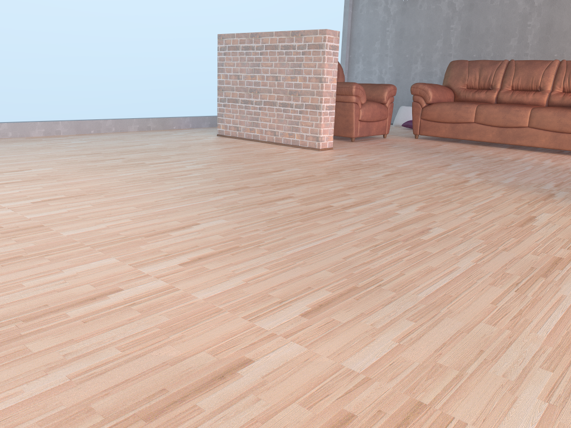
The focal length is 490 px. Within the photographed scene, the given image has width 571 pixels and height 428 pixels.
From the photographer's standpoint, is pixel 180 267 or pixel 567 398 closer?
pixel 567 398

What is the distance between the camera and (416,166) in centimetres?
388

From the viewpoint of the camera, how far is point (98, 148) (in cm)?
416

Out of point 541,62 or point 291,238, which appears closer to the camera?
point 291,238

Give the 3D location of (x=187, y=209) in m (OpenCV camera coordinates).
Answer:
(-0.46, -0.02, 2.32)

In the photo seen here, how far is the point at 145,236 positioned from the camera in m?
1.91

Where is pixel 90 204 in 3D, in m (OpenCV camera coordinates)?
(-0.93, -0.04, 2.34)

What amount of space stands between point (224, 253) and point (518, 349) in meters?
0.98

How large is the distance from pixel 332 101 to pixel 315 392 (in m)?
3.83

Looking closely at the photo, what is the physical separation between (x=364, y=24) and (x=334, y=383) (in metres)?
7.93

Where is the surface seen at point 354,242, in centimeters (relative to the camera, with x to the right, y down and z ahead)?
(27, 11, 194)

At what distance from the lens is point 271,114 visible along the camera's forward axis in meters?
4.86

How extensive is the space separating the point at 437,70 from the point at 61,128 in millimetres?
5302

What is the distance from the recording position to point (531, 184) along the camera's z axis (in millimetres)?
3317

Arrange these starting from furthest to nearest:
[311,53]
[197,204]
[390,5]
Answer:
[390,5]
[311,53]
[197,204]

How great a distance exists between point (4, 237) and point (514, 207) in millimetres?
2399

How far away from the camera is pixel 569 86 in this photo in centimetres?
543

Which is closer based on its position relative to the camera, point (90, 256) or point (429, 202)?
point (90, 256)

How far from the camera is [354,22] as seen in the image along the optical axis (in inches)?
322

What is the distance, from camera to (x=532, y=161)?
4.42 m

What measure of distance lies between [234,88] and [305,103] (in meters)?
0.96

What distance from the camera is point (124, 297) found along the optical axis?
1373mm

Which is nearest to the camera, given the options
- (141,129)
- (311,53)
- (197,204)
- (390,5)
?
(197,204)
